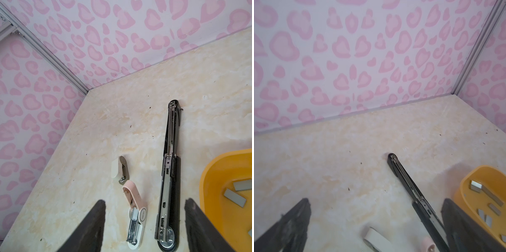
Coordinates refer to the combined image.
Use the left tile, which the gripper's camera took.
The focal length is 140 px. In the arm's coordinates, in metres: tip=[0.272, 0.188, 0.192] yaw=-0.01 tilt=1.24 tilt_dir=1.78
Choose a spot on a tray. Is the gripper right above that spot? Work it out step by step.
Tray: pixel (205, 181)
Where the gripper would land: (208, 232)
Offset right in the image ≈ 0.025 m (as if seen from straight overhead; perspective puts the point's pixel left of the landing spot)
Offset up in the image ≈ 0.048 m
Image right, in the arm's axes = (cos(yaw), sin(yaw)) = (cos(-0.01), sin(-0.01)) = (1.000, -0.010)
Image up, in the arm's axes = (-sin(yaw), cos(yaw)) = (0.010, 1.000)
Move = offset right × image right + offset up × image up = 0.025 × (1.000, -0.010) + 0.048 × (0.010, 1.000) = (0.025, 0.048) m
Target = tip + move = (0.272, 0.188) + (0.025, 0.048) = (0.297, 0.236) m
Length of the move = √(0.025² + 0.048²) = 0.054 m
Lined up (within 0.02 m)? 0.054 ≥ 0.02, so no
